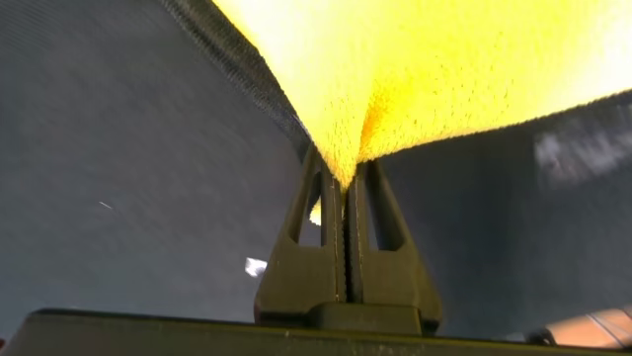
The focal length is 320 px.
Which would the camera see as farther away: the point at <182, 278> or the point at <267, 187>? -> The point at <182, 278>.
Pick the nearer of the point at <137, 99> and the point at <543, 255>. -> The point at <137, 99>.
The point at <267, 187> is how far from the point at <543, 255>? (in mm) -> About 164 millimetres.
For this image, is the point at <62, 193> less than 80 millimetres away from the camera? Return a boolean. -> False
Determine the distance from the point at <564, 284> to the point at <182, 278>. (in mm) -> About 241 millimetres.
